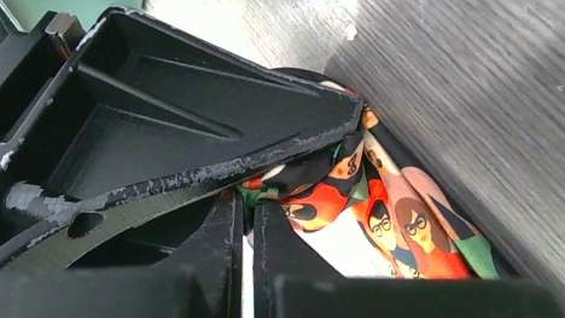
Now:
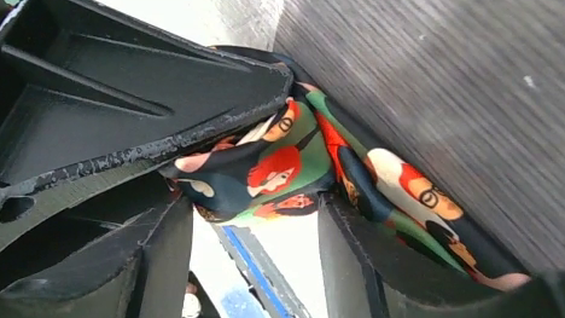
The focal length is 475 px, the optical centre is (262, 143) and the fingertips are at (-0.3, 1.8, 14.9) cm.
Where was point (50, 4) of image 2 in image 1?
[123, 26]
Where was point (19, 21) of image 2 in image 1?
[95, 41]
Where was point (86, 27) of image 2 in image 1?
[156, 49]
